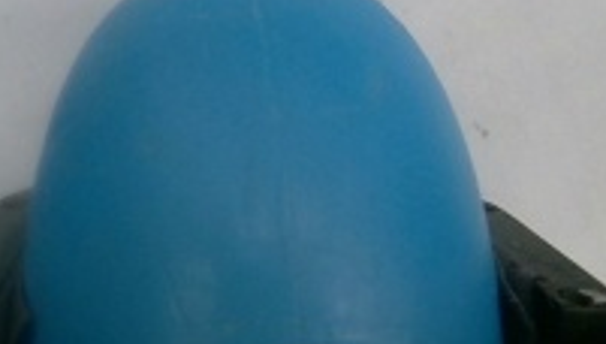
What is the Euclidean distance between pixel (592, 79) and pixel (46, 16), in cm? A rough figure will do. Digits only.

20

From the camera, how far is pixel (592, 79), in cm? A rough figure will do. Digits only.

27

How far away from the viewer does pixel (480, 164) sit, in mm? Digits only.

267

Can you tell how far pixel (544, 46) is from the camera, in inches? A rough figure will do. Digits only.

10

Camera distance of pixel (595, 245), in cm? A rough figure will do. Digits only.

29

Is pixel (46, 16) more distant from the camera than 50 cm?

No

